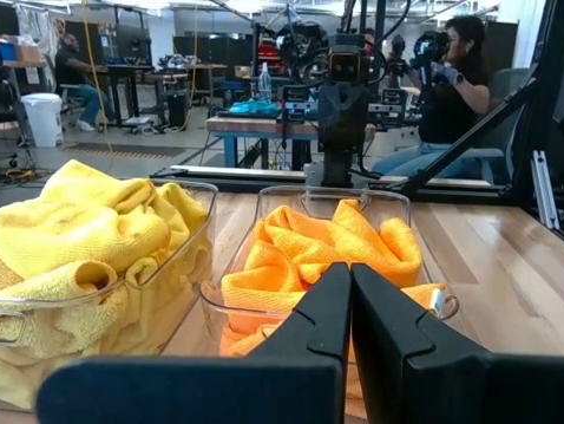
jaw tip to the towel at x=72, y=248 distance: 23.7 centimeters
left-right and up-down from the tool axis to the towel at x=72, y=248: left: 18.1 centimeters, then down: 5.6 centimeters
